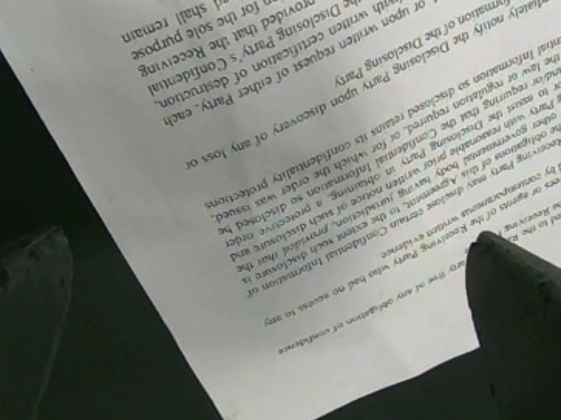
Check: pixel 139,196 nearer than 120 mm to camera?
No.
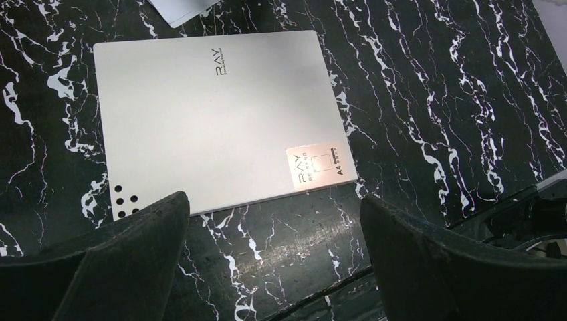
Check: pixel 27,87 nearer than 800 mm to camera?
Yes.
